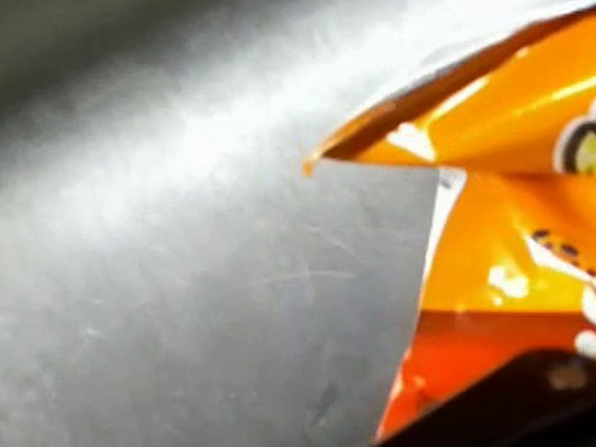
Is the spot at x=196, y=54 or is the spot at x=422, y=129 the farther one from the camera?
That would be the spot at x=196, y=54.
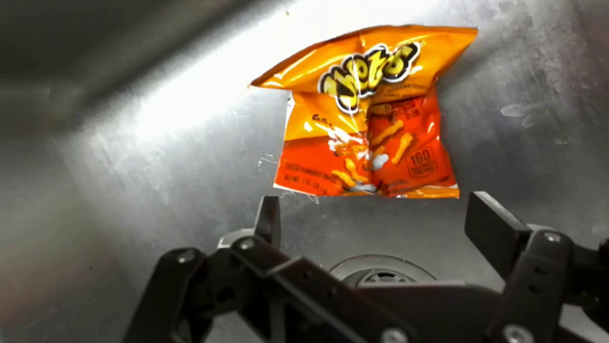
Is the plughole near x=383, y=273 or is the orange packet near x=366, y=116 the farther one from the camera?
That would be the plughole.
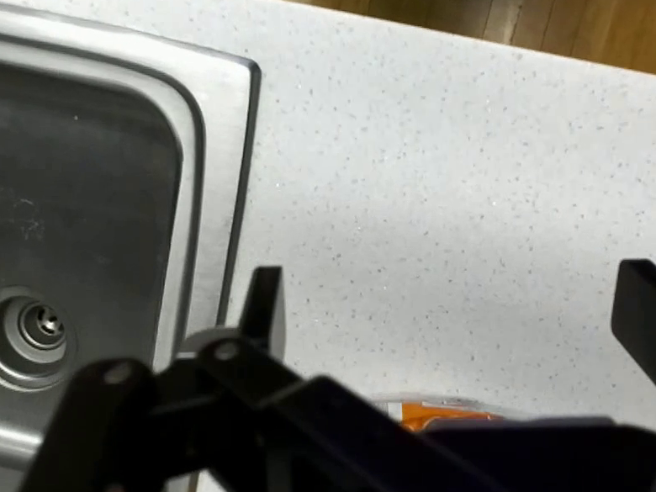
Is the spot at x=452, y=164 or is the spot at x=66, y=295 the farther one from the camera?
That would be the spot at x=66, y=295.
